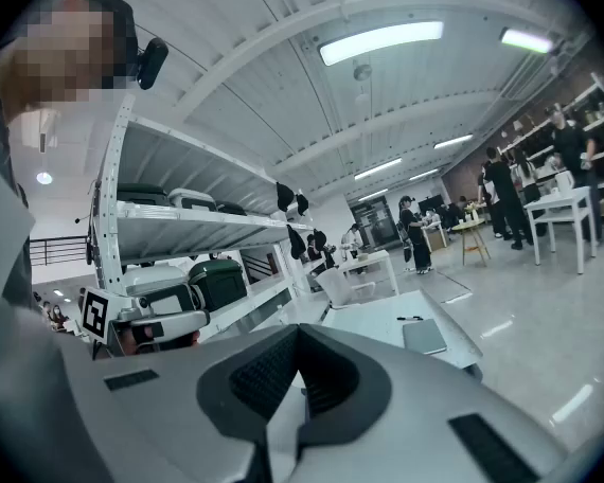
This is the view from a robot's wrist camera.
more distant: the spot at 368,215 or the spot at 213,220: The spot at 368,215.
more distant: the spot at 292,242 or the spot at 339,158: The spot at 339,158.
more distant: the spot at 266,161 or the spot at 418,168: The spot at 418,168.
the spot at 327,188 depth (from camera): 15.1 feet.
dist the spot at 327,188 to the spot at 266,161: 7.8 feet.
